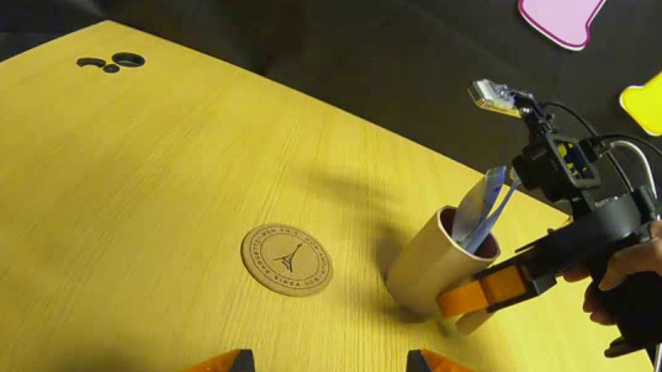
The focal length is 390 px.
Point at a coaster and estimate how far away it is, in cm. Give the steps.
Pixel: (286, 259)
Opposite edges: (243, 241), (330, 279)
Size in pixels = sqrt((330 - 243)**2 + (279 - 241)**2) = 95 px
True size ~ 9.1 cm
Depth = focal length * true size / size in pixels = 390 * 9.1 / 95 = 37.4 cm
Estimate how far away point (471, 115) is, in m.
0.67
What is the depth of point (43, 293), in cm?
21.1
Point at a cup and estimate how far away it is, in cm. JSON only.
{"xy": [433, 262], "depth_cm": 34.5}
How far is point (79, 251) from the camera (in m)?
0.26
